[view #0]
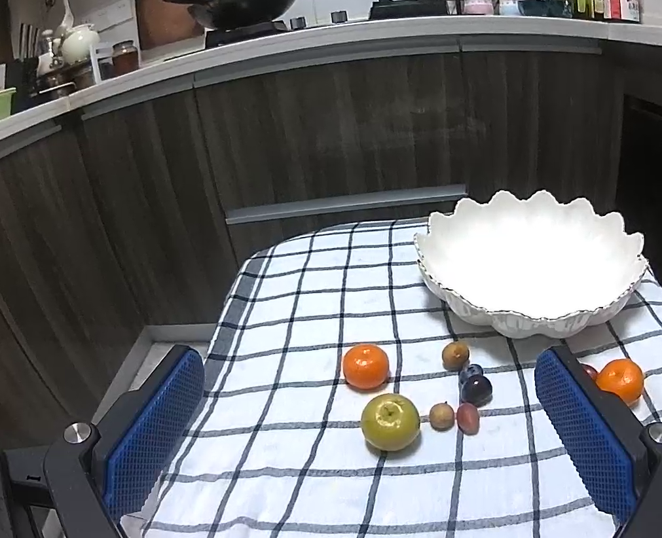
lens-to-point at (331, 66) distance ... 0.75 m
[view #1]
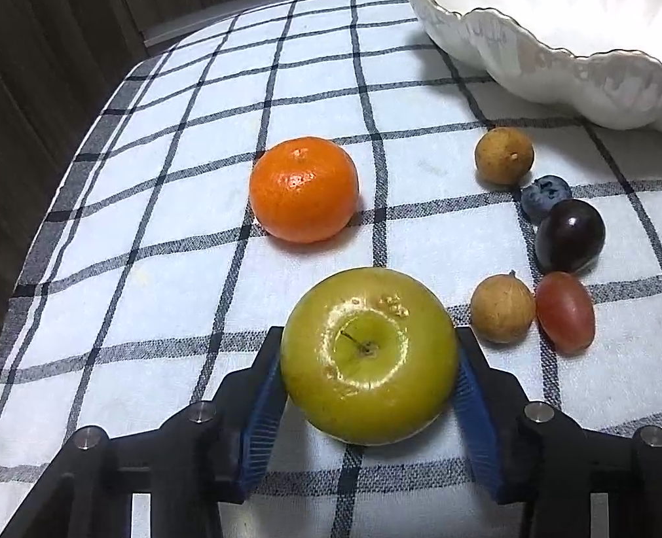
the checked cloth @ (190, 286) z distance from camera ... 0.16 m
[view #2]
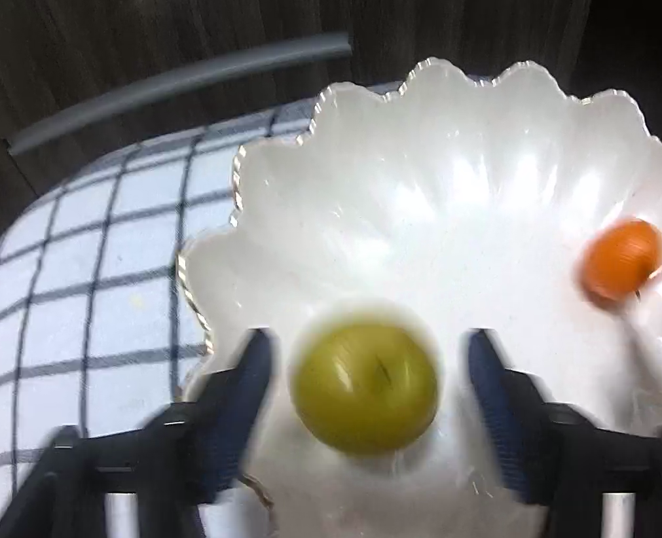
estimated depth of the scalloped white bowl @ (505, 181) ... 0.22 m
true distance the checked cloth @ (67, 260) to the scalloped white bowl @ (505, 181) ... 0.30 m
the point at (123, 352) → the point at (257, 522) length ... 0.12 m
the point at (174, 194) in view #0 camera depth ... 0.93 m
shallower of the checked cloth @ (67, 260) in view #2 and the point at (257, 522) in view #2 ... the point at (257, 522) in view #2
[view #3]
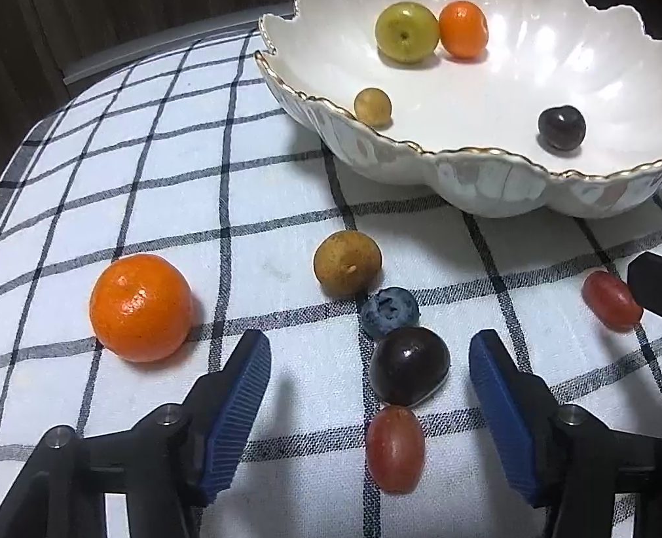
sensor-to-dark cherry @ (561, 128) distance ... 0.18 m
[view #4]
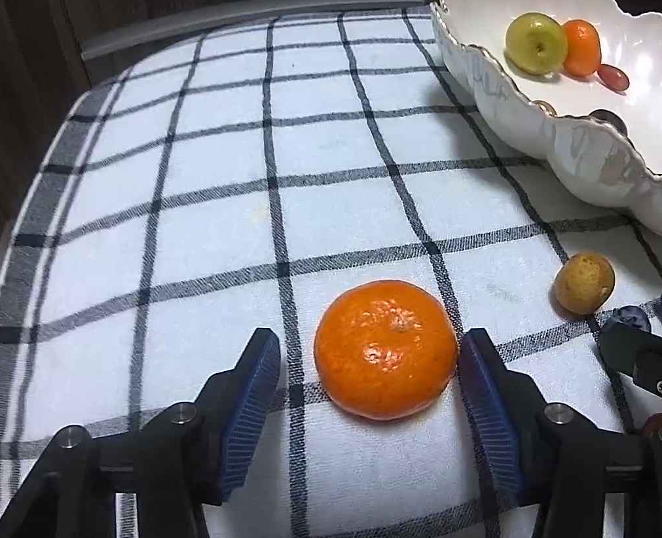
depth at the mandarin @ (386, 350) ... 0.11 m
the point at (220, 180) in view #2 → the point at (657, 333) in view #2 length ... 0.29 m
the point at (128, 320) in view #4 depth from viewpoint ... 0.15 m
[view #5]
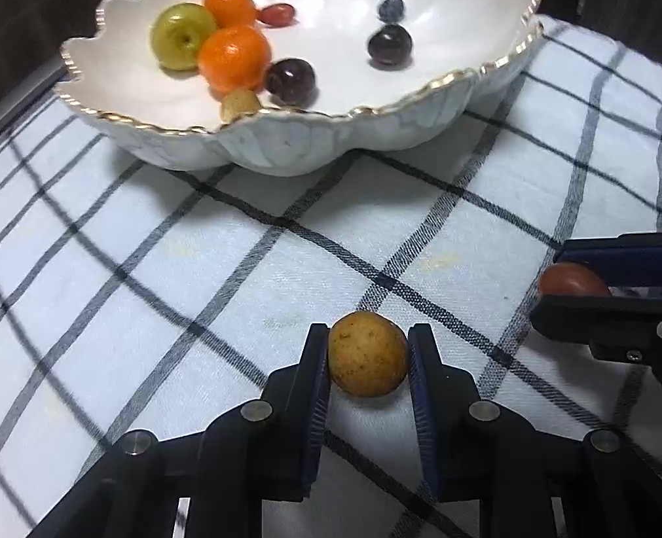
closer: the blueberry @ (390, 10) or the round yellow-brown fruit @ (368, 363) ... the round yellow-brown fruit
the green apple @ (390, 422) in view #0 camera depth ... 0.29 m
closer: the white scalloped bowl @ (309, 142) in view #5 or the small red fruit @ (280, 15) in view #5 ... the white scalloped bowl
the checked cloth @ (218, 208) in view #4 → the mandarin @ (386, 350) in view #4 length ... 0.11 m
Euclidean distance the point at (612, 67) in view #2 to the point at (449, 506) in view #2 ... 0.65 m
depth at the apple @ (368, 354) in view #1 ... 0.09 m
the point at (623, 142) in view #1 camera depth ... 0.16 m
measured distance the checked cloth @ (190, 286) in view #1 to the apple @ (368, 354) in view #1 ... 0.10 m
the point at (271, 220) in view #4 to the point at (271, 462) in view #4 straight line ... 0.10 m
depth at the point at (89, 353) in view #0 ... 0.89 m
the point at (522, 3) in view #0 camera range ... 0.76 m
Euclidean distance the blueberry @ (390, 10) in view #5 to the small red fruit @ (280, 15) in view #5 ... 0.08 m
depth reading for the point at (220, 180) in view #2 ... 0.27 m
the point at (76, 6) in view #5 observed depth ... 0.41 m
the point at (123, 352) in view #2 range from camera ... 0.20 m
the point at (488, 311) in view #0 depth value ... 0.35 m
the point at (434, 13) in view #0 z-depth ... 0.83 m
